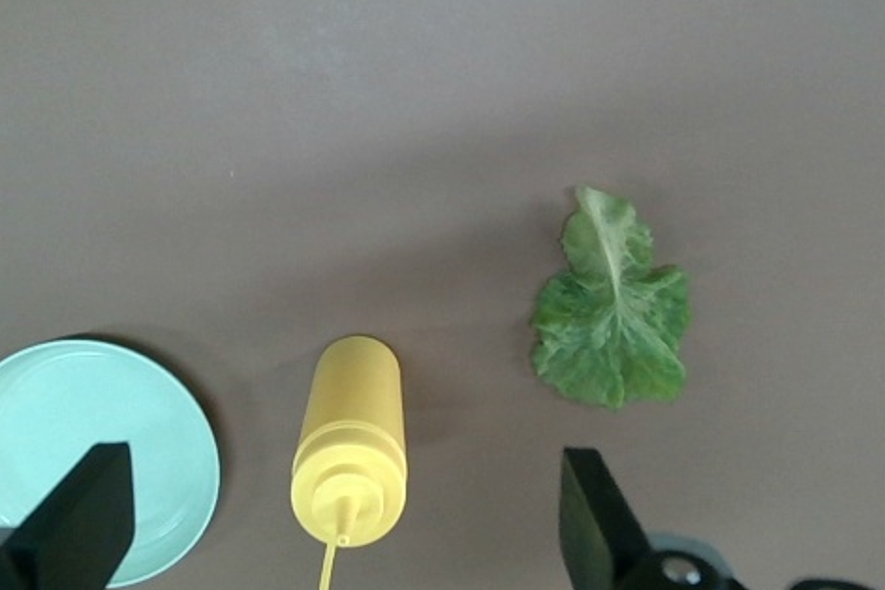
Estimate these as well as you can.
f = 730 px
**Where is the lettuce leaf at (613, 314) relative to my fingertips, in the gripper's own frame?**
right by 0.165 meters, down by 0.063 meters and forward by 0.351 meters

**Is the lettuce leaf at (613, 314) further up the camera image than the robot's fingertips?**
yes

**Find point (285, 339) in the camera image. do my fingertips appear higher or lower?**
lower

